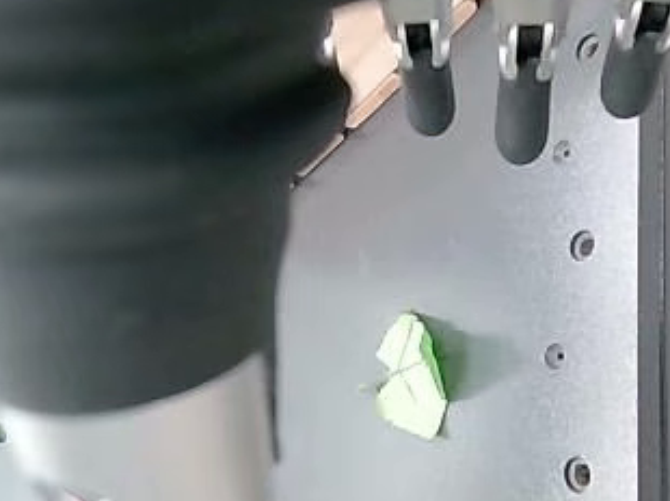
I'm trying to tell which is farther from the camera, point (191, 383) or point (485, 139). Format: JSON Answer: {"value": "point (485, 139)"}
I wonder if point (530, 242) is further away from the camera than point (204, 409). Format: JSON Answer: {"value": true}
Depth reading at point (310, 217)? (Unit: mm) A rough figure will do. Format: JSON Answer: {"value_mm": 502}
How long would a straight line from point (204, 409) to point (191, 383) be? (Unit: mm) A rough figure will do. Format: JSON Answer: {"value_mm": 3}
